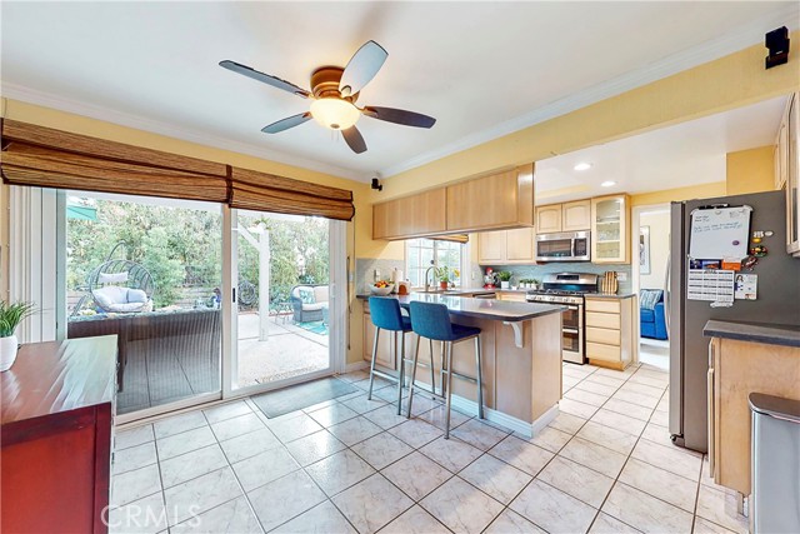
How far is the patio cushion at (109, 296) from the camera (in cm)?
243.9
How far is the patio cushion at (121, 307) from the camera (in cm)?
250.0
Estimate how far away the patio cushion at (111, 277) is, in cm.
244.7
